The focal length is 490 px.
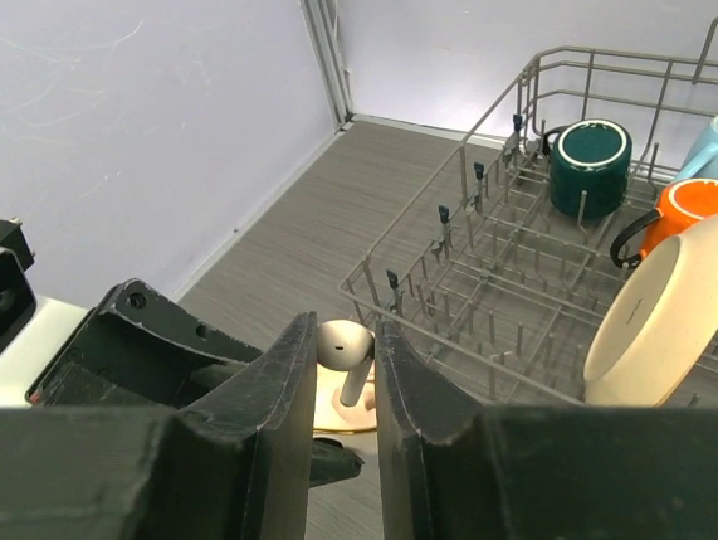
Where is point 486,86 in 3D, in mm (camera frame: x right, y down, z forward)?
(194, -280, 753)

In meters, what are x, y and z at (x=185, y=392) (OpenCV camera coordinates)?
(-0.081, 0.057, 0.227)

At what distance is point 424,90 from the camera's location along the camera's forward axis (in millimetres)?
828

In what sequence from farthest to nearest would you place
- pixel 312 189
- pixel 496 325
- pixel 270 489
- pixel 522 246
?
pixel 312 189 > pixel 522 246 > pixel 496 325 > pixel 270 489

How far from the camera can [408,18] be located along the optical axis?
0.747 m

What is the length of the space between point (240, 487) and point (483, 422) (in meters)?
0.033

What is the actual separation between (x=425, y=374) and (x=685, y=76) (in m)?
0.642

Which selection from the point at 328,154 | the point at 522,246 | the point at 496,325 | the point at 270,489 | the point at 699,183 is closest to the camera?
the point at 270,489

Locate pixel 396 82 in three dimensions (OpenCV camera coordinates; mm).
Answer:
(65, -323, 852)

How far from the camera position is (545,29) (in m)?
0.637

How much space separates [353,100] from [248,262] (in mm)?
415

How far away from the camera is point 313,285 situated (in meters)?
0.662

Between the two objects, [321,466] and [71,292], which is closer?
[321,466]

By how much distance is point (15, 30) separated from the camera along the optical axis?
1.636ft

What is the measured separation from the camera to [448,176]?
74.5 centimetres

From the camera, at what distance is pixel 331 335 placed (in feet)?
0.466

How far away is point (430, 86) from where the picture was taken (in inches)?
32.13

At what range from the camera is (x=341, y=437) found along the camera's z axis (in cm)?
18.7

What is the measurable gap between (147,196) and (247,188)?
0.605ft

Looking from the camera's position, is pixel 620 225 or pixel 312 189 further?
pixel 312 189

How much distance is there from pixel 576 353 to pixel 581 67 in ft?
1.220

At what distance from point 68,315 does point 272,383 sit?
0.548 feet
